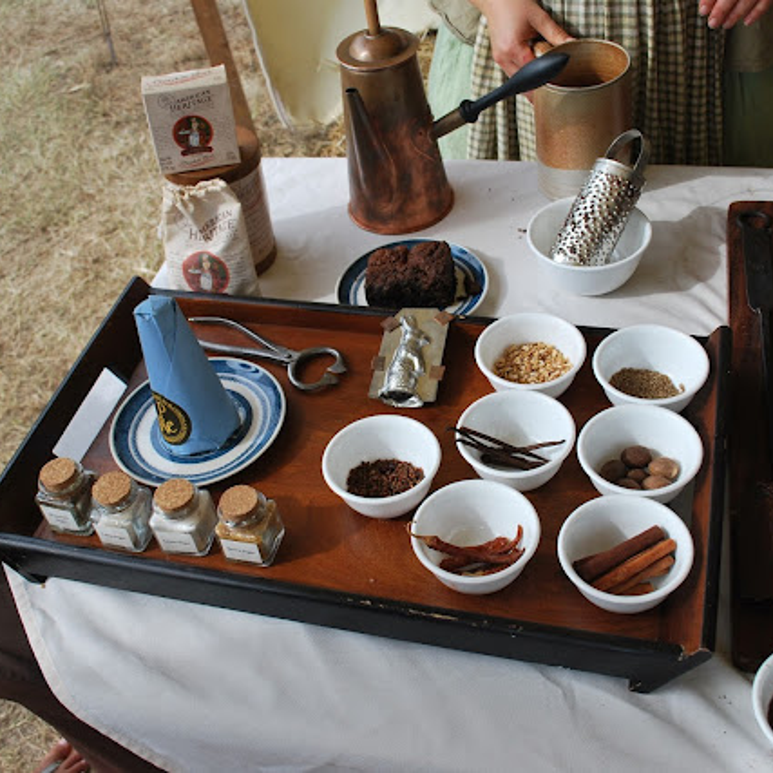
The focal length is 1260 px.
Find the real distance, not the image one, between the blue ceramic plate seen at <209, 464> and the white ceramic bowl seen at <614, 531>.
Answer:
32.9 cm
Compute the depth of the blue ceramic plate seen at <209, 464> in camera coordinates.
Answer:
102.8 cm
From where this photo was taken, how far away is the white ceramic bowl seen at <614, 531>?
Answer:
93.7 cm
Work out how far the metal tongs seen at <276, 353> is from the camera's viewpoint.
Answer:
111.8 cm
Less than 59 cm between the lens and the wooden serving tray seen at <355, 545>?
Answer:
no
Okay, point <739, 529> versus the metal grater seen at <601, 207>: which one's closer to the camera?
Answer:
point <739, 529>
